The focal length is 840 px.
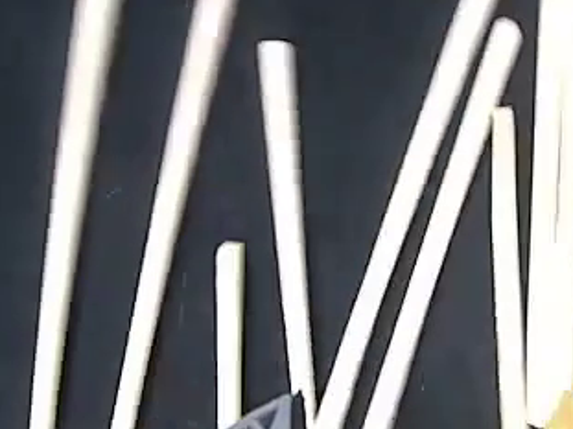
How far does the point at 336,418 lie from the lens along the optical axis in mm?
197

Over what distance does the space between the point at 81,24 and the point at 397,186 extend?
3.10 inches

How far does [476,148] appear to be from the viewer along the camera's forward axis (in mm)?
183

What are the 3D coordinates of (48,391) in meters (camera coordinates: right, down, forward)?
(-0.059, 0.044, 0.209)

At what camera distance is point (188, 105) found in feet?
0.634

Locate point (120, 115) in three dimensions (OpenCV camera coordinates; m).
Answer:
(-0.037, -0.022, 0.196)

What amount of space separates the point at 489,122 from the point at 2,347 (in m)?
0.129

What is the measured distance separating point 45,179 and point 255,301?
2.22 inches

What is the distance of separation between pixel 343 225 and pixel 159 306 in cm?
4.9

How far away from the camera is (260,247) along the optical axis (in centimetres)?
19.5

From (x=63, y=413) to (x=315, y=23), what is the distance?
113mm

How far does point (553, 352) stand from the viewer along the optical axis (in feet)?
0.611

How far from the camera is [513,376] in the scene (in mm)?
189

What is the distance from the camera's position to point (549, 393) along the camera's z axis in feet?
0.615

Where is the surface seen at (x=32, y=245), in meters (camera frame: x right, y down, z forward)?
(-0.060, 0.008, 0.205)

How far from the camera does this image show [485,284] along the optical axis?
0.187m

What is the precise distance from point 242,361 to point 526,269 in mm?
70

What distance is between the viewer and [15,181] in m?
0.203
